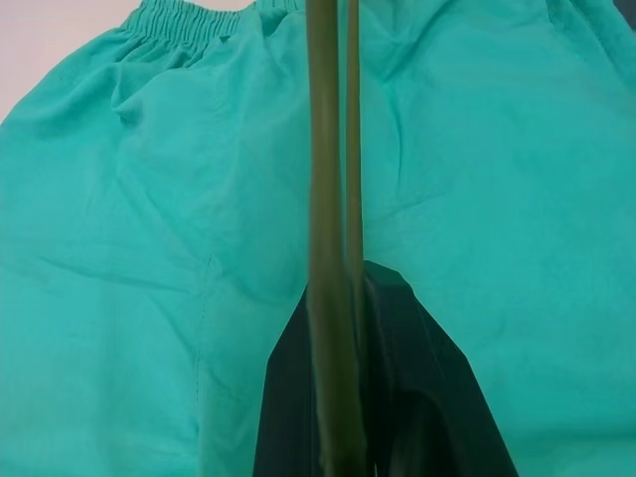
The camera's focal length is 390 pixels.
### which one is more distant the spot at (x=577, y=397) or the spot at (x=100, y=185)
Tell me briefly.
The spot at (x=100, y=185) is farther.

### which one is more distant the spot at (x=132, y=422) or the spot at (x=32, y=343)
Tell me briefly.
The spot at (x=32, y=343) is farther.

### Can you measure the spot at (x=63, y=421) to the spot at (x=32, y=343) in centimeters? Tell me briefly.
4.3 cm

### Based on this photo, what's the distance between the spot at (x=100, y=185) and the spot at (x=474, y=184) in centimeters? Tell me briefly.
Roughly 18.2 cm.

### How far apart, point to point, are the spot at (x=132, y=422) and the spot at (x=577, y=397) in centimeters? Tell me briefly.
Roughly 15.6 cm.

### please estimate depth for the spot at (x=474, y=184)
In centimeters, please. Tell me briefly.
That's 15.1 cm.

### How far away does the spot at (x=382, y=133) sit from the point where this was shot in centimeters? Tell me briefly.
About 16.9 cm.

